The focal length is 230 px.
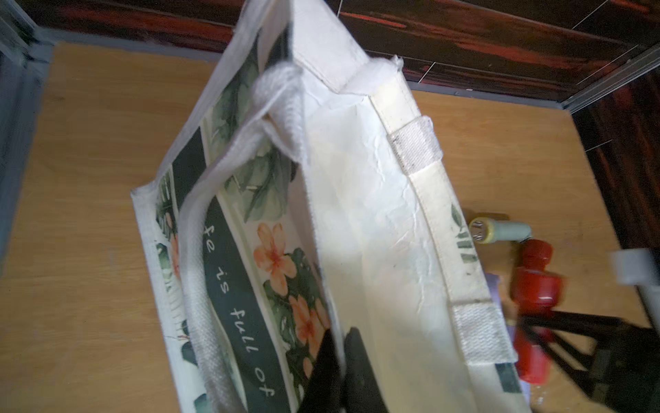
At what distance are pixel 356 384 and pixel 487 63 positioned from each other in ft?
2.171

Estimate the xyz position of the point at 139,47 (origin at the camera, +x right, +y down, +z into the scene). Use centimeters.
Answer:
(-31.5, -24.0, 36.8)

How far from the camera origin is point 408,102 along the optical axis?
6.73 inches

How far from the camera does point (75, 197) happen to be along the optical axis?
0.293 m

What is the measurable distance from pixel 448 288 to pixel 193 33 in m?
0.498

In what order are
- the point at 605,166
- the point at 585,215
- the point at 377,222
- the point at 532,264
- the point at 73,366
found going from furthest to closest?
1. the point at 605,166
2. the point at 585,215
3. the point at 532,264
4. the point at 73,366
5. the point at 377,222

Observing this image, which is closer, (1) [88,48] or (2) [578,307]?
(1) [88,48]

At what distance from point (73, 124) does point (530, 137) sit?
2.958 ft

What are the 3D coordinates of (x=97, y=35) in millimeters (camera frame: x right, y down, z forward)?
(-371, -250, 357)

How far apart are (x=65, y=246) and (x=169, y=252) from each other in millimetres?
119

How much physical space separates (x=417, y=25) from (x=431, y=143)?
13.40 inches

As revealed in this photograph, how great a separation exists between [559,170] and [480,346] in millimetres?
649

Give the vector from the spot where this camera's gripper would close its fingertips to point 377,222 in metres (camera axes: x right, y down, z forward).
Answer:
(0.035, -0.038, 0.105)

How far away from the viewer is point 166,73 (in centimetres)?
36.9

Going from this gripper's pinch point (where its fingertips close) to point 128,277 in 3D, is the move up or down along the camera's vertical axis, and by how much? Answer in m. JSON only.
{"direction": "down", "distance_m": 0.030}

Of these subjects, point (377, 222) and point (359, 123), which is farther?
point (377, 222)

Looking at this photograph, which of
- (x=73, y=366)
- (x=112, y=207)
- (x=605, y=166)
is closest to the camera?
(x=73, y=366)

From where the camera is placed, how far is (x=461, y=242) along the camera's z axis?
0.196 meters

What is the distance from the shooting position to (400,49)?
0.449 metres

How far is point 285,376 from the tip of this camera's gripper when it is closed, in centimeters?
4.2

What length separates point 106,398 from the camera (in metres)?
0.252

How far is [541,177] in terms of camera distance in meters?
0.563

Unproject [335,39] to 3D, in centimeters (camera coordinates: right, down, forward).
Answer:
(-0.1, -8.5, 12.4)

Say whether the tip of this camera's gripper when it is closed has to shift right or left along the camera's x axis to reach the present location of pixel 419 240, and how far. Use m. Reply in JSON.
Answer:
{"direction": "right", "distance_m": 0.072}

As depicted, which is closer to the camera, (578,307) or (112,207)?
(112,207)

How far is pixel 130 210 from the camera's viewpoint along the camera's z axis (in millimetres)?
306

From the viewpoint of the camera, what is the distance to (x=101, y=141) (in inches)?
12.51
